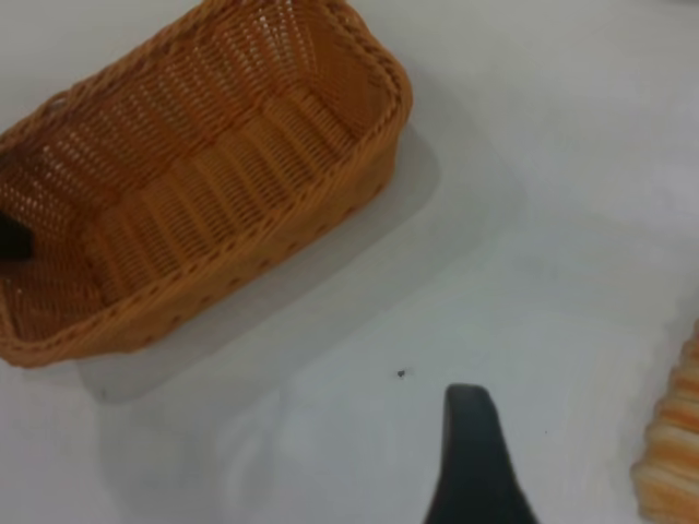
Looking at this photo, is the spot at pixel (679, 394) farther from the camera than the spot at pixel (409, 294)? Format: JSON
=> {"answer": false}
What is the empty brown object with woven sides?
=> A basket
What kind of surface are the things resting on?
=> A plain white surface
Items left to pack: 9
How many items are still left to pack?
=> 9 items
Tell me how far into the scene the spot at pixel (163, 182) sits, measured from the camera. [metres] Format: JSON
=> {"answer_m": 0.502}
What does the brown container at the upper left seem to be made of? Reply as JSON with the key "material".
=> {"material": "woven wicker or rattan"}
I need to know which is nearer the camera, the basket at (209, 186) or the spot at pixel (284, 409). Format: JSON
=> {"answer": "spot at pixel (284, 409)"}
